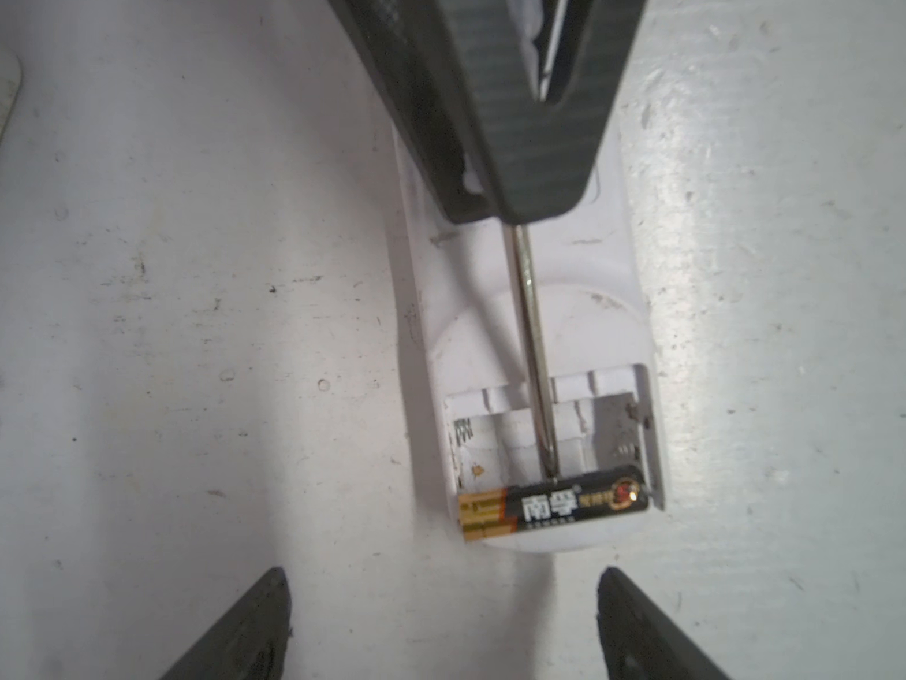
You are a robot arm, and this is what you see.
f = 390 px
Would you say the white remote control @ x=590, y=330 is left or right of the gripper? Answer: Looks like right.
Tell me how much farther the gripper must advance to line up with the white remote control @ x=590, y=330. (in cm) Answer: Around 2.9 centimeters forward.
